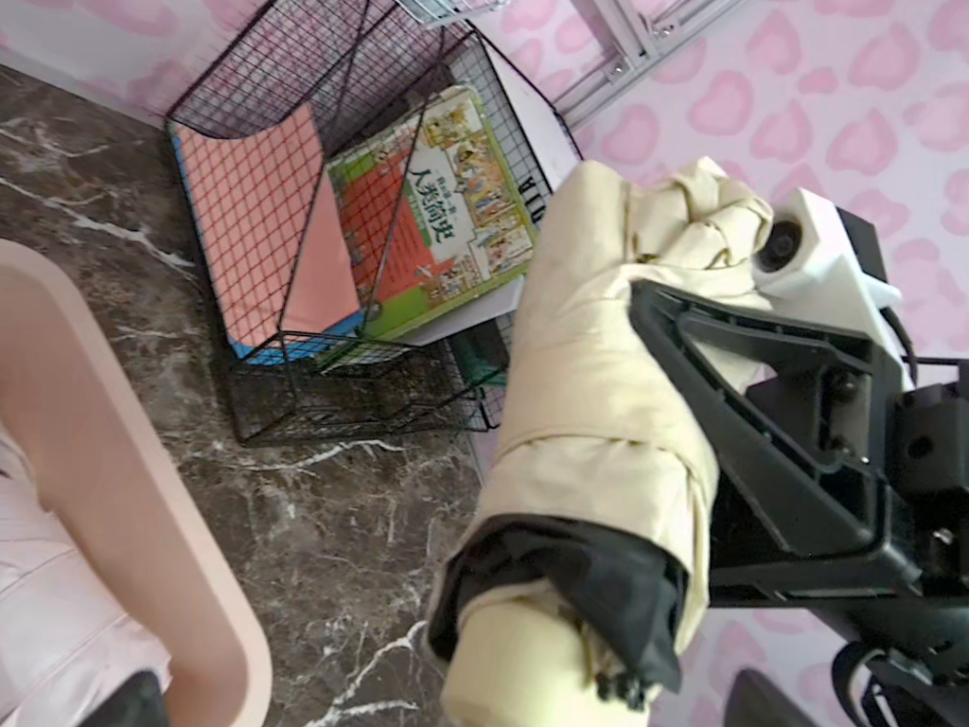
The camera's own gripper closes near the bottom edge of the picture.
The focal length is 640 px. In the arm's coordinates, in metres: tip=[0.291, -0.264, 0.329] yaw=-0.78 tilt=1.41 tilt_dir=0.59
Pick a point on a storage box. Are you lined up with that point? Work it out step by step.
Storage box: at (54, 364)
Going straight down, the gripper lands: below the picture
Offset right in the picture: about -0.039 m
Offset up in the picture: about 0.156 m
Picture right, in the arm's axes = (cos(yaw), sin(yaw)) = (cos(-0.78), sin(-0.78)) = (0.711, -0.703)
Picture up, in the arm's axes = (-sin(yaw), cos(yaw)) = (0.703, 0.711)
Move = offset right * picture right + offset up * picture up = -0.039 * (0.711, -0.703) + 0.156 * (0.703, 0.711) = (0.082, 0.138) m
New position = tip + move = (0.291, -0.264) + (0.082, 0.138) = (0.373, -0.126) m
Distance to move = sqrt(0.082^2 + 0.138^2) = 0.161 m
Lined up (within 0.02 m)? 0.161 >= 0.02, so no
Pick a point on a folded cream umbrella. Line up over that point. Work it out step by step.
Folded cream umbrella: at (601, 407)
Going straight down, the gripper lands: below the picture
Offset right in the picture: about 0.031 m
Offset up in the picture: about 0.066 m
Picture right, in the arm's axes = (cos(yaw), sin(yaw)) = (cos(-0.78), sin(-0.78)) = (0.711, -0.703)
Picture up, in the arm's axes = (-sin(yaw), cos(yaw)) = (0.703, 0.711)
Move = offset right * picture right + offset up * picture up = 0.031 * (0.711, -0.703) + 0.066 * (0.703, 0.711) = (0.068, 0.025) m
New position = tip + move = (0.291, -0.264) + (0.068, 0.025) = (0.359, -0.239) m
Distance to move = sqrt(0.068^2 + 0.025^2) = 0.072 m
Lined up before the move (within 0.02 m)? 0.072 >= 0.02, so no
